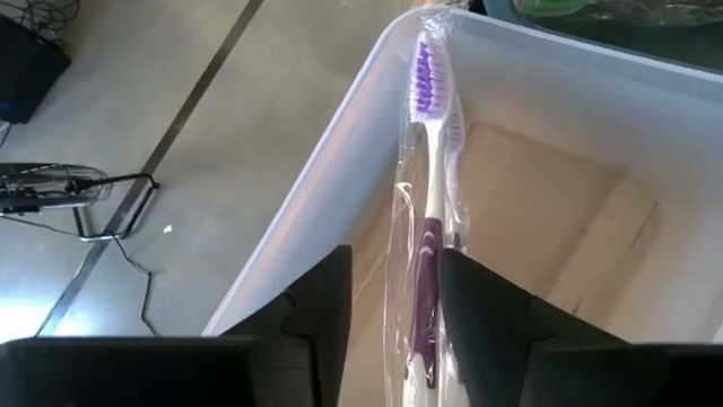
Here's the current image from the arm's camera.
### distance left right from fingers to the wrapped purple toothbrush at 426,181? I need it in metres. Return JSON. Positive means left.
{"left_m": -0.012}

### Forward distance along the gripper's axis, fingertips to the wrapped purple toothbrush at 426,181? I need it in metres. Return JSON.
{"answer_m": 0.031}

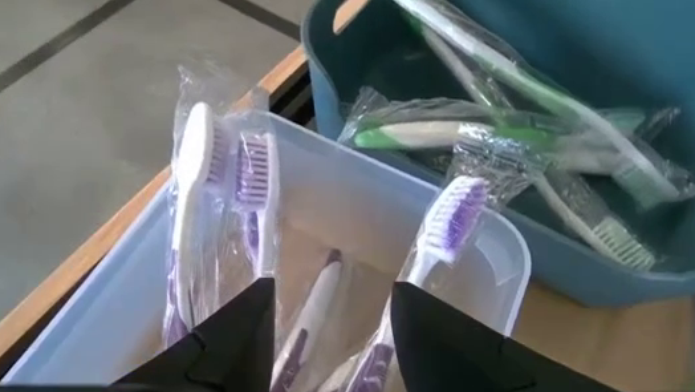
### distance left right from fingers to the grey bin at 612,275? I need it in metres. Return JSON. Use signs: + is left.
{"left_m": -0.116}

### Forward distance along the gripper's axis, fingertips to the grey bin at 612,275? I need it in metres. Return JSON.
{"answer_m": 0.057}

